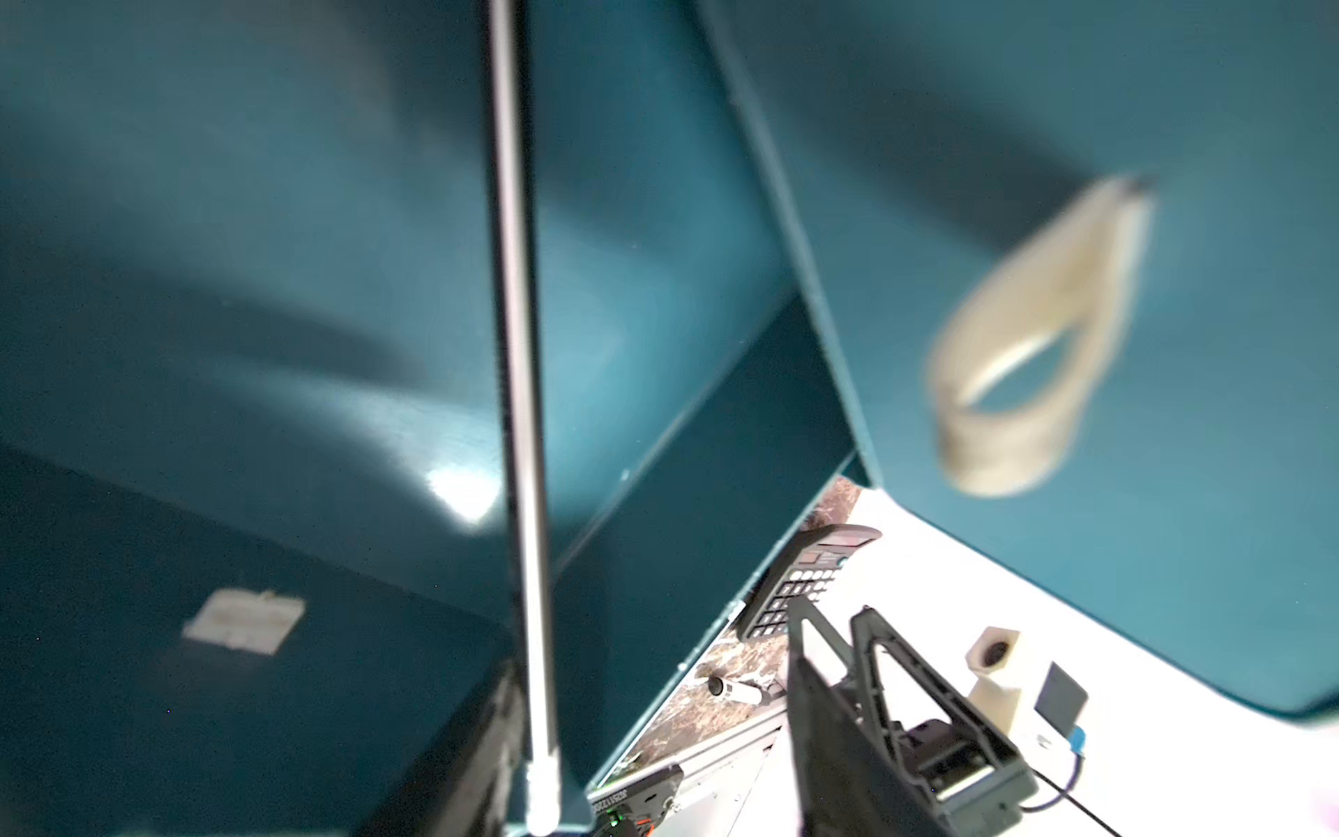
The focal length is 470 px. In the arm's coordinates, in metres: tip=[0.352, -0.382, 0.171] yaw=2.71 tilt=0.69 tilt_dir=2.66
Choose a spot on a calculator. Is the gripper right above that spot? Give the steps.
Calculator: at (816, 553)
Where the gripper would land: (498, 495)
Error right in the image ≈ 0.283 m
Error up in the image ≈ -0.221 m
Image right, in the arm's axes = (cos(yaw), sin(yaw)) = (cos(2.71), sin(2.71)) = (-0.908, 0.418)
Image up, in the arm's axes = (-sin(yaw), cos(yaw)) = (-0.418, -0.908)
Move = error right × image right + error up × image up = 0.283 × (-0.908, 0.418) + (-0.221) × (-0.418, -0.908) = (-0.165, 0.319) m
Target = tip + move = (0.352, -0.382) + (-0.165, 0.319) = (0.187, -0.063) m
Length of the move = √((-0.165)² + 0.319²) = 0.359 m
Lined up (within 0.02 m)? 0.359 ≥ 0.02, so no
